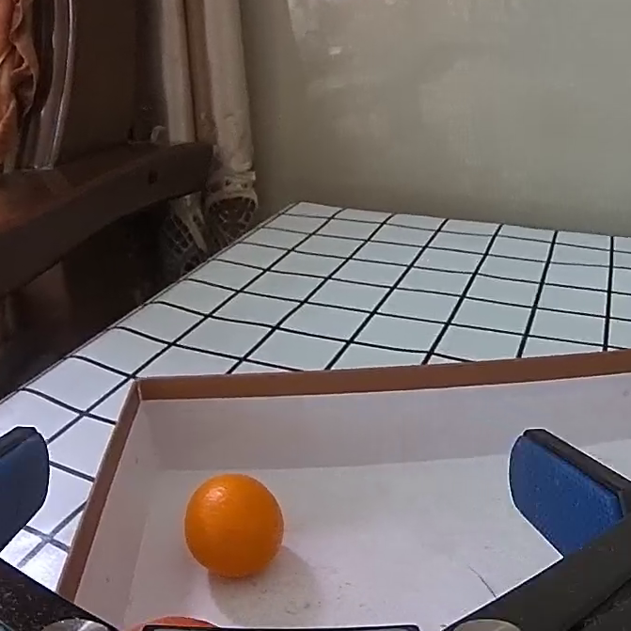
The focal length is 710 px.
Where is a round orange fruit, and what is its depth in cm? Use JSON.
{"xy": [232, 521], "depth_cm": 22.2}
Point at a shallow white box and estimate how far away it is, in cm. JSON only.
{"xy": [384, 470], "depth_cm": 28.1}
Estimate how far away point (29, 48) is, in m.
0.526
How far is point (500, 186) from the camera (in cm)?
59.6
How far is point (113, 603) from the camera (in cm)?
20.1
